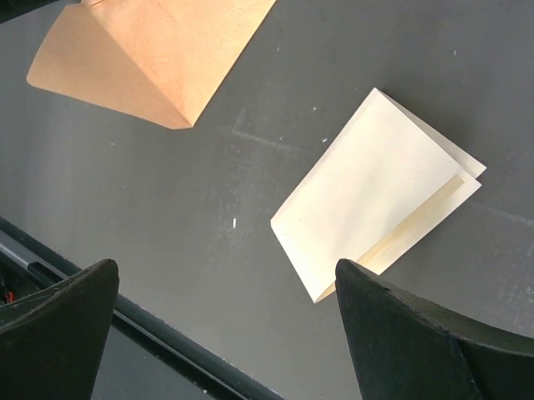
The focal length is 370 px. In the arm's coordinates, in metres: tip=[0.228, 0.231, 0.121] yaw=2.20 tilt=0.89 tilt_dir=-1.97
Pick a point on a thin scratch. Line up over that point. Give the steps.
Thin scratch: pixel (508, 216)
Going straight down, the gripper lands at: (307, 232)
Error right in the image ≈ 0.102 m
Error up in the image ≈ 0.016 m
Image right, in the arm's axes = (cos(yaw), sin(yaw)) = (cos(2.20), sin(2.20)) = (-0.589, 0.808)
Image up, in the arm's axes = (-sin(yaw), cos(yaw)) = (-0.808, -0.589)
Move = error right · image right + error up · image up = 0.102 · (-0.589, 0.808) + 0.016 · (-0.808, -0.589) = (-0.073, 0.073) m
New position = tip + move = (0.228, 0.231) + (-0.073, 0.073) = (0.155, 0.304) m
Distance to move = √((-0.073)² + 0.073²) = 0.103 m
Lined up already (within 0.02 m)? 0.103 ≥ 0.02, so no
